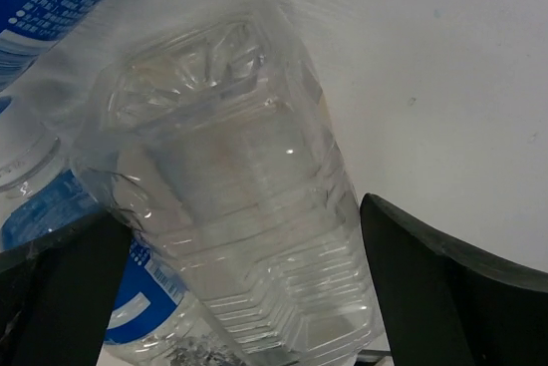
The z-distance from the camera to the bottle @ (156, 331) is 18.5 cm.
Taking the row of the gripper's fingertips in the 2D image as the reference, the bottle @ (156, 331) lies below it.
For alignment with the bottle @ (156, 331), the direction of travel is left.
